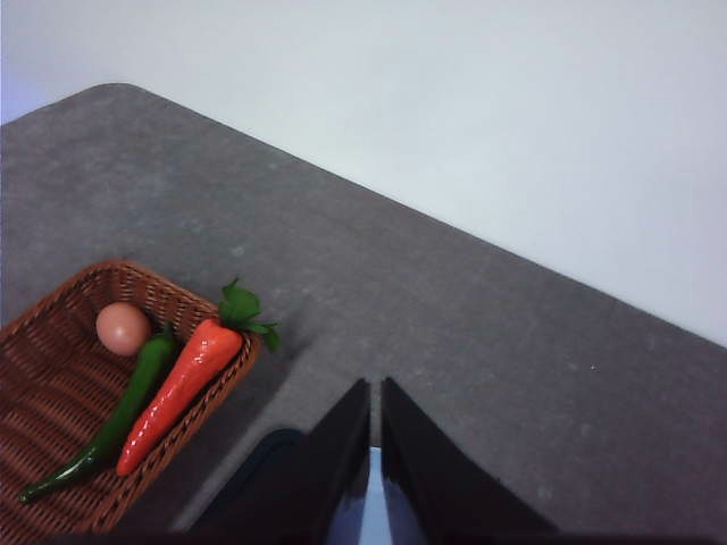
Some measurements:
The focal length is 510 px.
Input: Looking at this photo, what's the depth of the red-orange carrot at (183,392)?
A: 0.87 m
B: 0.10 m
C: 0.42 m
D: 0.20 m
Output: C
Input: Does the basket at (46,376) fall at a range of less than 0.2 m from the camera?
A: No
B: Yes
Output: A
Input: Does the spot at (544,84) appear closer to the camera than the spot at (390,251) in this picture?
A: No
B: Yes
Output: B
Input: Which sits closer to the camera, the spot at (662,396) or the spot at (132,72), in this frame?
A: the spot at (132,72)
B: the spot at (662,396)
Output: B
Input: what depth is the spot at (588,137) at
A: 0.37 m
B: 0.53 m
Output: B
